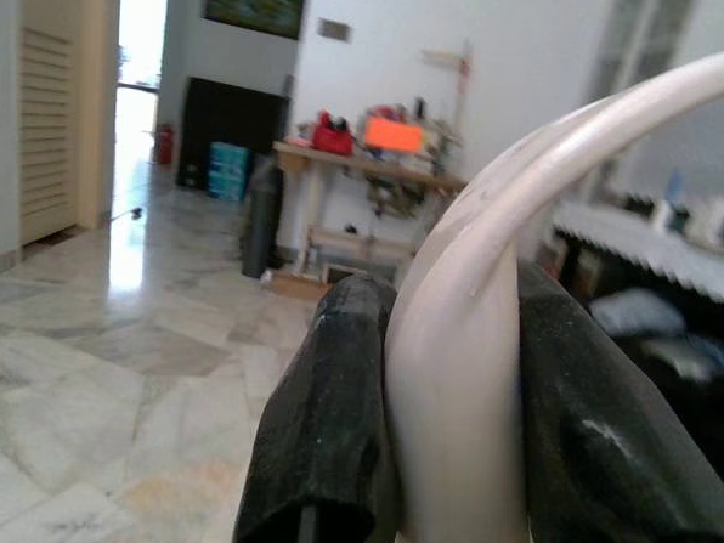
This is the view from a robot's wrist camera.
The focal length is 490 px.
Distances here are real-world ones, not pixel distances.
Estimate the distance that separates the point at (413,490) and the point at (470,527).
Answer:
0.01 m.
am i right that the point at (218,525) is further from camera than the point at (470,527)
1. Yes
2. No
Answer:
1.
is the camera less than 0.2 m away from the point at (386,352)
1. No
2. Yes
Answer:
2.
closer to camera: the point at (413,490) or the point at (106,459)?
1. the point at (106,459)
2. the point at (413,490)
Answer:
2.
distance from camera to the point at (490,440)?
1. 0.06 m
2. 0.11 m
3. 0.04 m
Answer:
1.
